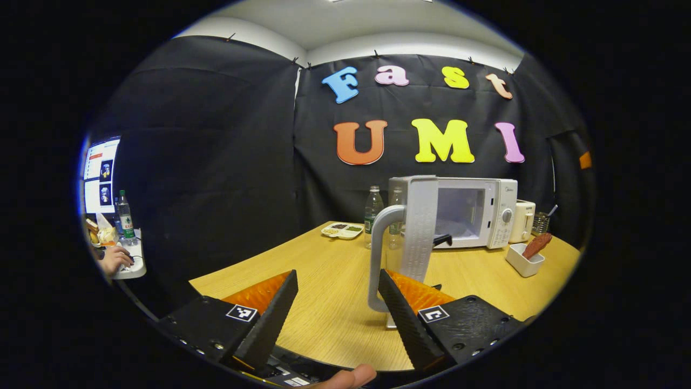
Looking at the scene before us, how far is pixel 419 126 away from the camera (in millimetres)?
813

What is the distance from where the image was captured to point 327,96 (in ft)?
3.059

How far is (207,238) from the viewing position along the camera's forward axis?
588mm

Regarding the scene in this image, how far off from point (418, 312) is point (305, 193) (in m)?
0.954

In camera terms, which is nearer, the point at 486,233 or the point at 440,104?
the point at 486,233

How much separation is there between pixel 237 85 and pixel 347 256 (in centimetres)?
104.7

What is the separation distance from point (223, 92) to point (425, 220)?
1.003m

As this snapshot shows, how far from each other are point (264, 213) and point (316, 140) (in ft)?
1.771

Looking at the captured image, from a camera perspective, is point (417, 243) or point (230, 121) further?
point (230, 121)

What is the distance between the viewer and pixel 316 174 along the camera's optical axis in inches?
37.64

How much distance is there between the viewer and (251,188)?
2.495 ft

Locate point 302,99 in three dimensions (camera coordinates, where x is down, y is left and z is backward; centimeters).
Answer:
(-71.6, 26.8, -93.7)

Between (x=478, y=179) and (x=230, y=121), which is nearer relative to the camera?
(x=478, y=179)

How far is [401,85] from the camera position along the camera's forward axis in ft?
2.697

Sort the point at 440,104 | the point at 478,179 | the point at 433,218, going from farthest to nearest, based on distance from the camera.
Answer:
the point at 440,104 > the point at 478,179 > the point at 433,218

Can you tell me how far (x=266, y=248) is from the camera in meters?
0.820

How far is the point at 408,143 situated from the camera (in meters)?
0.837

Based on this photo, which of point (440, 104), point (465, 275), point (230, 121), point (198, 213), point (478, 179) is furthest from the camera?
point (440, 104)

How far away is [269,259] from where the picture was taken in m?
0.433

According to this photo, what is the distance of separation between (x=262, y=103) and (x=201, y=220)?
749mm

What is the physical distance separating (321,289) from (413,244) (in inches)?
10.09

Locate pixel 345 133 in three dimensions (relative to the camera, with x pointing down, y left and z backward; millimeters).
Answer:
(-405, -11, -918)

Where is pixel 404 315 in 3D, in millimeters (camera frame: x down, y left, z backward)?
(80, -36, -75)
